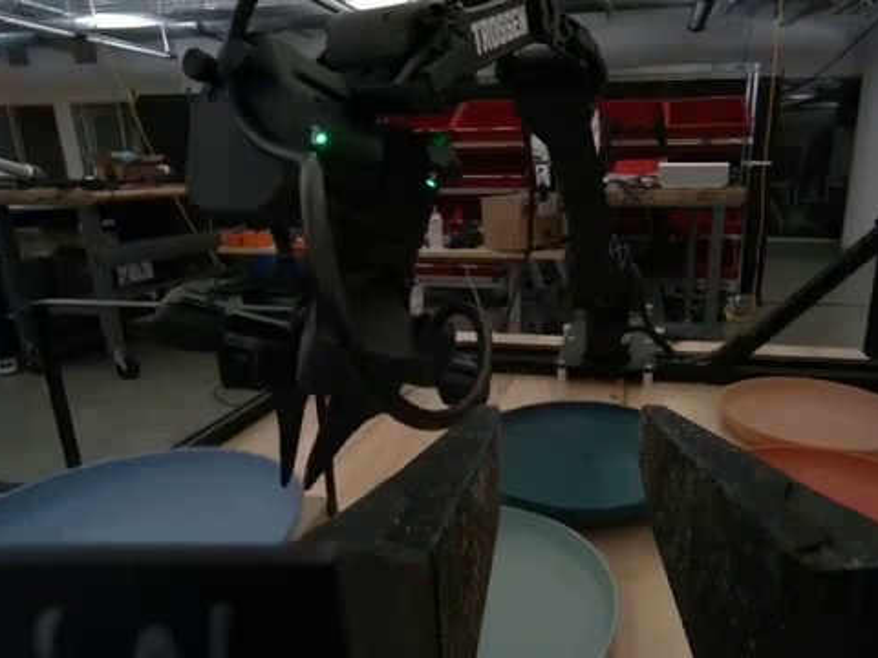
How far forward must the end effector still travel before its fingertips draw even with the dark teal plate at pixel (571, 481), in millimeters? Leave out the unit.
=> 335
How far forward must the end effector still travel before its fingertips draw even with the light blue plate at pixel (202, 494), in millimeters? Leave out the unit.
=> 223
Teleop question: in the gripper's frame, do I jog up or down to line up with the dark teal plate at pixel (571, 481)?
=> down
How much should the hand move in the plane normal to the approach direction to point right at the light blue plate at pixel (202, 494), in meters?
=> 0.219 to the left and 0.171 down
